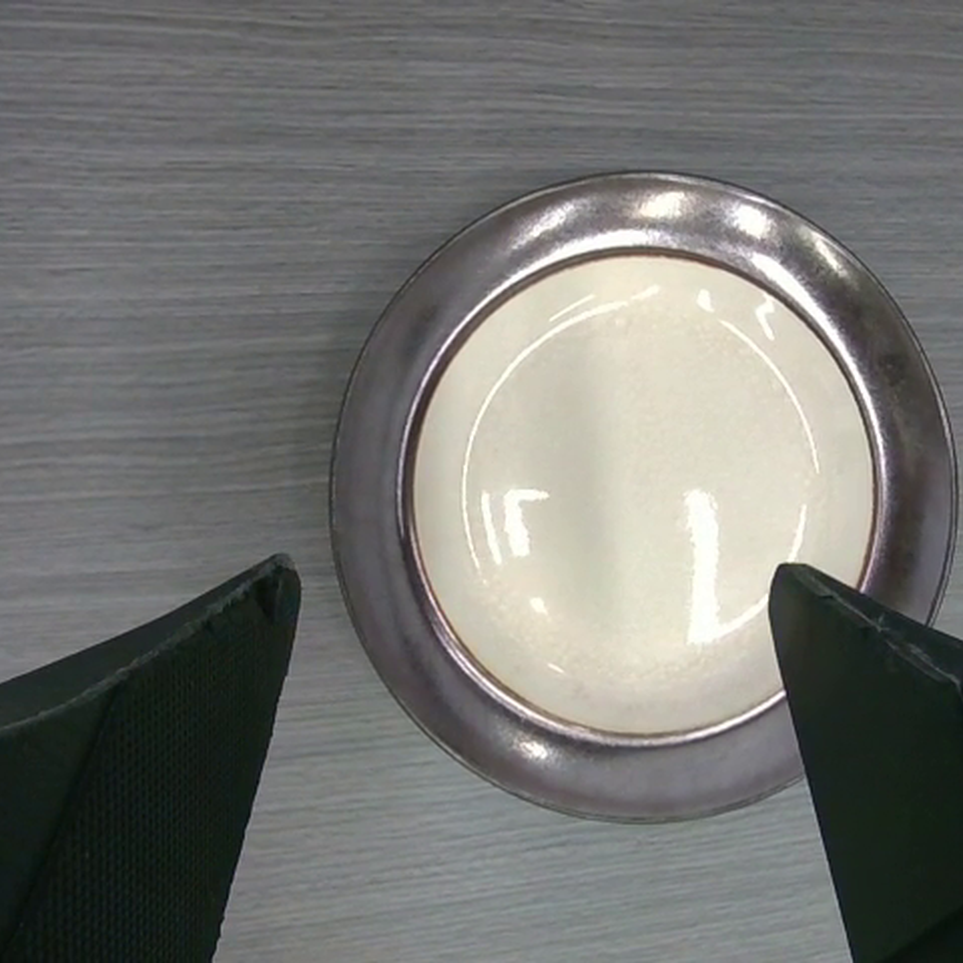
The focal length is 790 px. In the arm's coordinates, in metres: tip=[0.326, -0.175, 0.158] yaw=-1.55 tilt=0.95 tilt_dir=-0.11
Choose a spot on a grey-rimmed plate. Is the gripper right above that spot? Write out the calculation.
Grey-rimmed plate: at (564, 767)
Spot straight below the gripper: (484, 559)
Offset right in the picture ≈ 0.027 m
Offset up in the picture ≈ -0.071 m
Picture right, in the arm's axes = (cos(yaw), sin(yaw)) = (cos(-1.55), sin(-1.55)) = (0.021, -1.000)
Picture up, in the arm's axes = (-sin(yaw), cos(yaw)) = (1.000, 0.021)
Move = offset right × picture right + offset up × picture up = 0.027 × (0.021, -1.000) + (-0.071) × (1.000, 0.021) = (-0.070, -0.028) m
Target = tip + move = (0.326, -0.175) + (-0.070, -0.028) = (0.256, -0.203) m
Length of the move = √((-0.070)² + (-0.028)²) = 0.075 m
Lined up (within 0.02 m)? 0.075 ≥ 0.02, so no
